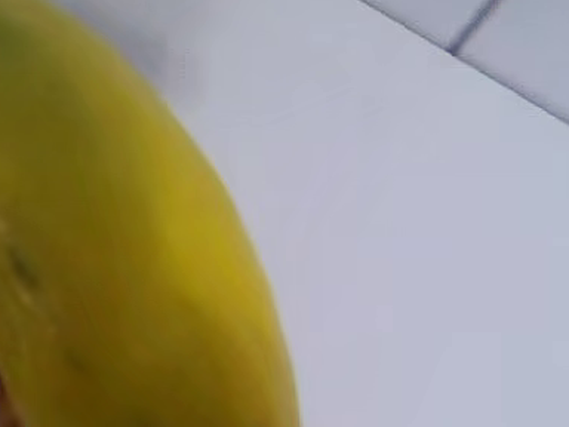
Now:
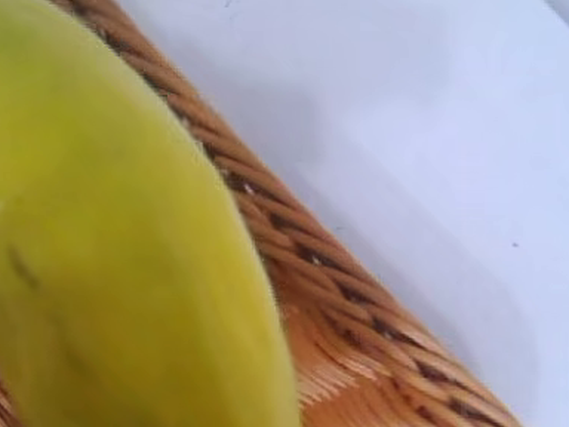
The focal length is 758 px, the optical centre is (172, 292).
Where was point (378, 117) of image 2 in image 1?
out of view
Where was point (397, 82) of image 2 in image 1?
out of view
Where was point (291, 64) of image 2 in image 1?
out of view
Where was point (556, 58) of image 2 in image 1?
out of view
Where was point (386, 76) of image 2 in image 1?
out of view
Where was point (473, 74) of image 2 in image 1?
out of view
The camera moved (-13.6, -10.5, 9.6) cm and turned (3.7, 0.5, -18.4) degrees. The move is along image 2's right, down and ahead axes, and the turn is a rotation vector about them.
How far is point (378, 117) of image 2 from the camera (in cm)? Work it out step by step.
In image 1: out of view, so can't triangulate
Depth by eye ≈ 25.9 cm
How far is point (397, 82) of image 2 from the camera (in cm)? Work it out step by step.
In image 1: out of view, so can't triangulate
Depth by eye ≈ 26.1 cm
